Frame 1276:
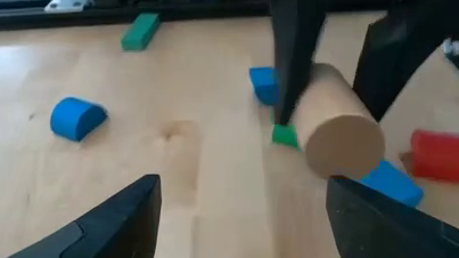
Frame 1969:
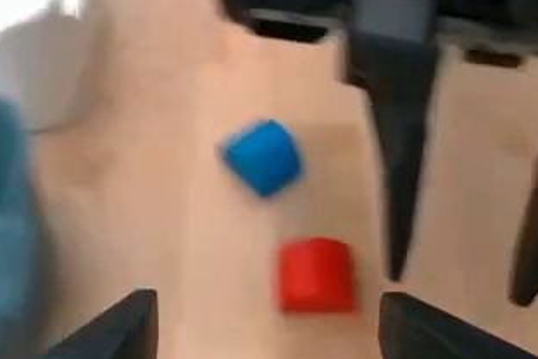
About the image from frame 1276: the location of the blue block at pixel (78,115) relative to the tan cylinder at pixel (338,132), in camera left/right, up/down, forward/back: 14.9 cm left, 1.3 cm up and 15.6 cm forward
